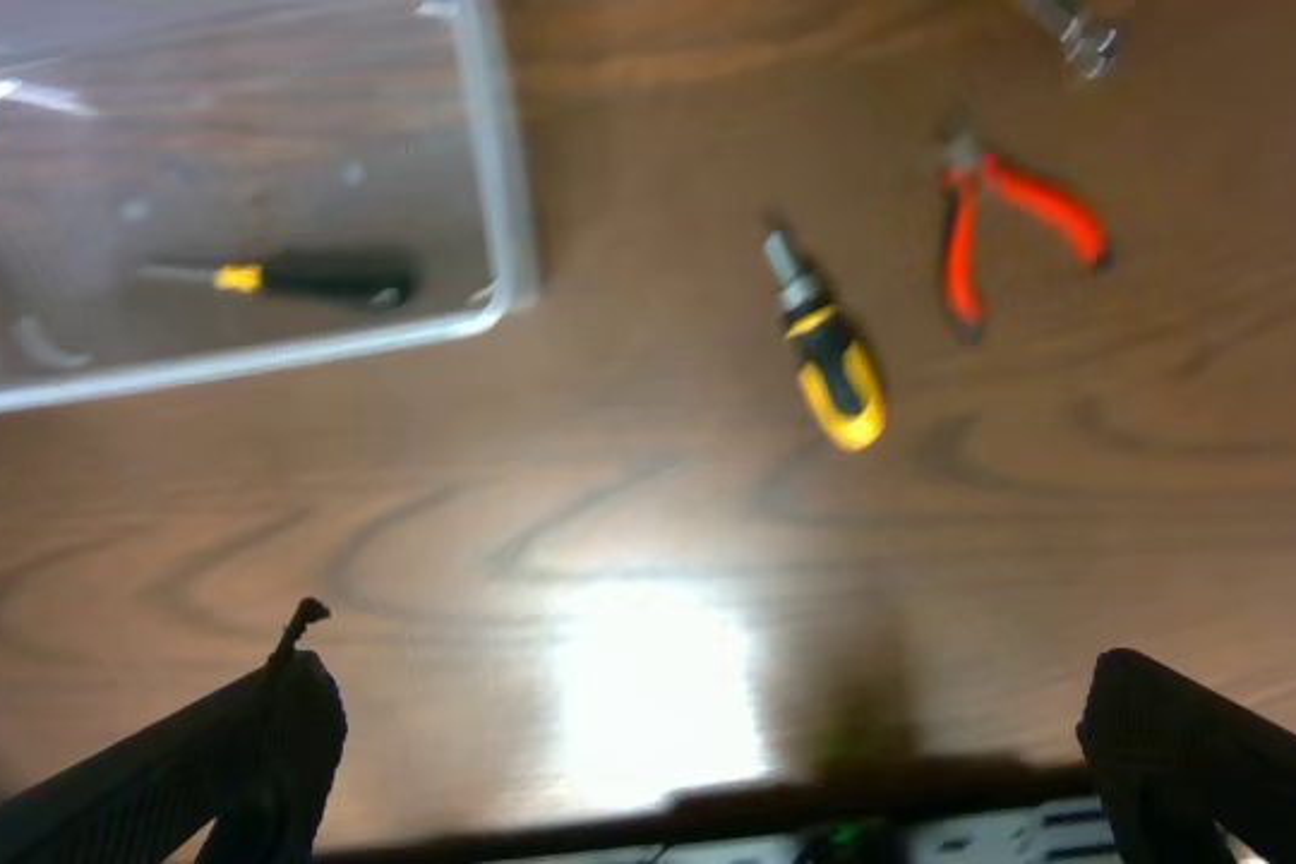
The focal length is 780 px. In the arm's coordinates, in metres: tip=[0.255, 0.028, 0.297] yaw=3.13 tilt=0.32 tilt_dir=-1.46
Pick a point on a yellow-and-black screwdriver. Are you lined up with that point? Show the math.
Yellow-and-black screwdriver: at (838, 373)
Spot straight below the gripper: (734, 432)
Gap right in the image: about 0.050 m
Gap up in the image: about 0.033 m
Image right, in the arm's axes = (cos(yaw), sin(yaw)) = (cos(3.13), sin(3.13)) = (-1.000, 0.012)
Image up, in the arm's axes = (-sin(yaw), cos(yaw)) = (-0.012, -1.000)
Move = gap right * image right + gap up * image up = 0.050 * (-1.000, 0.012) + 0.033 * (-0.012, -1.000) = (-0.050, -0.032) m
New position = tip + move = (0.255, 0.028) + (-0.050, -0.032) = (0.205, -0.004) m
Length of the move = sqrt((-0.050)^2 + (-0.032)^2) = 0.059 m
Lined up (within 0.02 m)? 0.059 >= 0.02, so no
